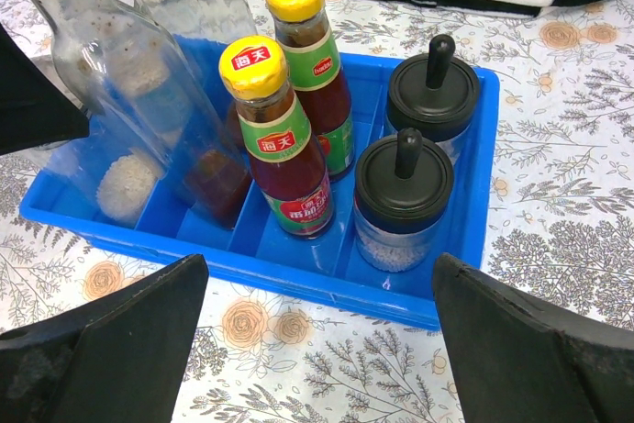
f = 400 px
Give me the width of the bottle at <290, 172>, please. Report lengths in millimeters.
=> 41 millimeters
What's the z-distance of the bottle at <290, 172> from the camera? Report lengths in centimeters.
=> 25.3 centimeters
